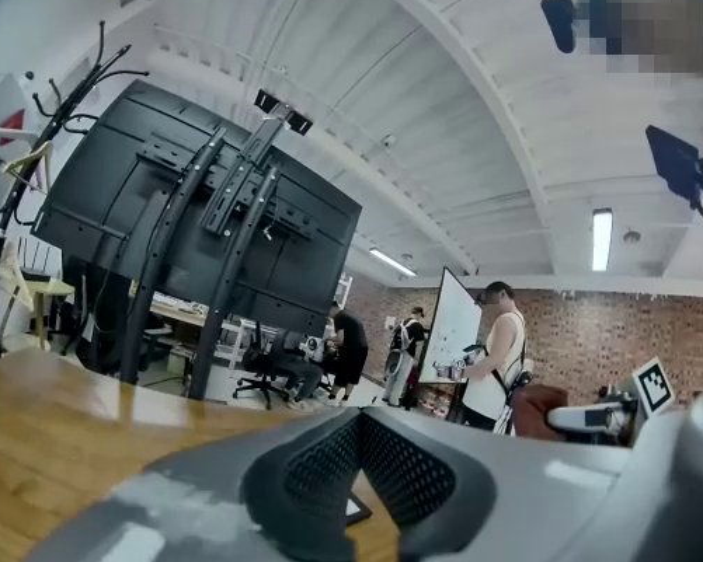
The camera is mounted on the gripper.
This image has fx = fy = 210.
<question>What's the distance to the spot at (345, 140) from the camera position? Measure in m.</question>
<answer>2.11m</answer>
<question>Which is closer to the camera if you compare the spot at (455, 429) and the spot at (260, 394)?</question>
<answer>the spot at (455, 429)</answer>
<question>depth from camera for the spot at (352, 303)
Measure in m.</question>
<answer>5.09m</answer>
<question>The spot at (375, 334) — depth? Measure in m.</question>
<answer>5.17m</answer>
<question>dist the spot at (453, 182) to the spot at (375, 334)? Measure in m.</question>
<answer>3.92m</answer>
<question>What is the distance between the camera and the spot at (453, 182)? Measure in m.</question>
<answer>2.16m</answer>
